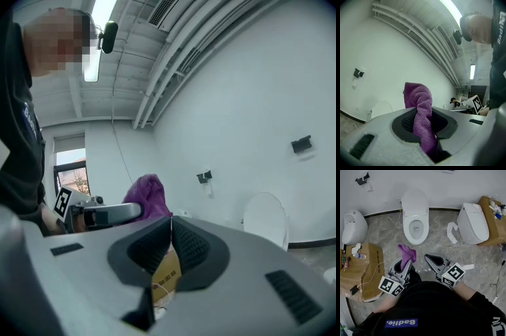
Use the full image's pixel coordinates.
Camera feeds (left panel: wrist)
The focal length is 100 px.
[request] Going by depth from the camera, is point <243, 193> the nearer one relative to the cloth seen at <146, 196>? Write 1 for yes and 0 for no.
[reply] 0
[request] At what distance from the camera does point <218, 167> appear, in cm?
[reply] 114.8
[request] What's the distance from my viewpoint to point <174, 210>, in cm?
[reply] 195.9
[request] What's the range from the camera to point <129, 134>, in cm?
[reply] 204.6
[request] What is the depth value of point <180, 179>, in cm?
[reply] 177.0
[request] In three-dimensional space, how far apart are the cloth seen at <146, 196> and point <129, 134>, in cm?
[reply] 219.7
